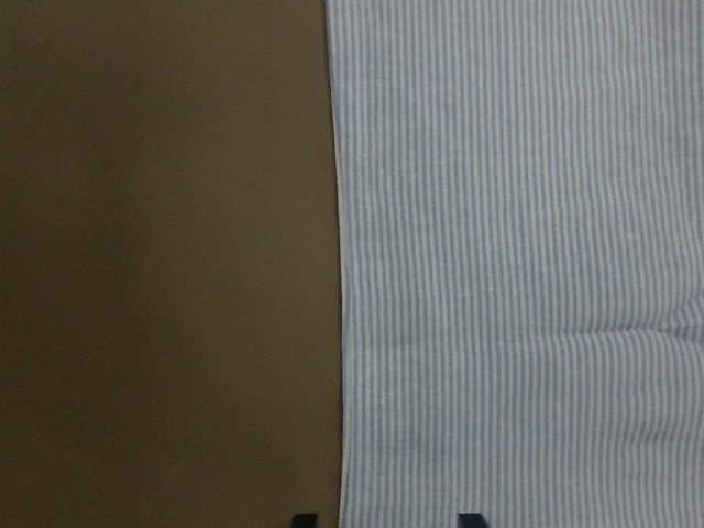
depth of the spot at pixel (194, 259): 17 centimetres
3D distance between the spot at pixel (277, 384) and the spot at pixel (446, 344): 6 centimetres
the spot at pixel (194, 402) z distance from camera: 16 centimetres
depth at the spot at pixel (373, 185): 17 centimetres
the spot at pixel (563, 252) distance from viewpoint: 17 centimetres
